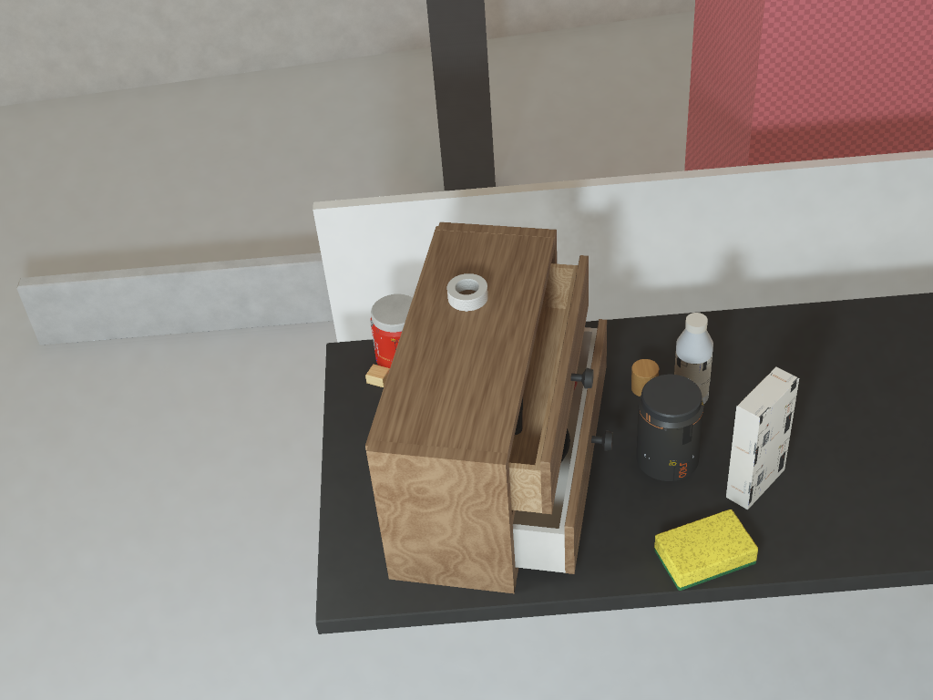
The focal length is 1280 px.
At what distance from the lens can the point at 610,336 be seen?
199.5 centimetres

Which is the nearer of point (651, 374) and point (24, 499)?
point (651, 374)

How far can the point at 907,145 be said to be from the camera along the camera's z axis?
7.955ft

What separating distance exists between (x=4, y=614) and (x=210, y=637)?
474 mm

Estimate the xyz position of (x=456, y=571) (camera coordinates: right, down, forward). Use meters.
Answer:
(-0.012, 0.285, 1.650)

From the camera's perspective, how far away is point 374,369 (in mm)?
1950

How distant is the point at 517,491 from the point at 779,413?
36.6 centimetres

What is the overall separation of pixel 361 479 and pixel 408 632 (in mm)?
973

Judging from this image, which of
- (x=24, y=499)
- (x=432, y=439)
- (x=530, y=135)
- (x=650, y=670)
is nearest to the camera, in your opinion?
(x=432, y=439)

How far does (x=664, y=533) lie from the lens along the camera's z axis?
1.674 meters

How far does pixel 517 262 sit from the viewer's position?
174.8 cm

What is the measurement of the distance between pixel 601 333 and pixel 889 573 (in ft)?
1.655

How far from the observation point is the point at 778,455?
5.675 feet

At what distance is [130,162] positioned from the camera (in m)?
4.019

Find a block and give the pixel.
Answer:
[377, 375]

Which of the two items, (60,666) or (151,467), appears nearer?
(60,666)

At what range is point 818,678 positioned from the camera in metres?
2.557

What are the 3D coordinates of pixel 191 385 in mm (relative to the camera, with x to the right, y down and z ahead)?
(-702, 90, 3280)
